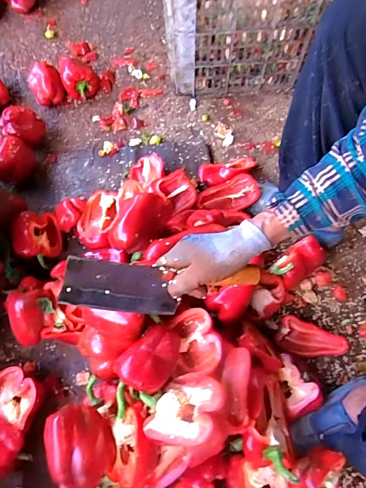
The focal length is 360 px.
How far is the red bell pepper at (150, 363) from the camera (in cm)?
51.6
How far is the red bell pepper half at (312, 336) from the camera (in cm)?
66.0
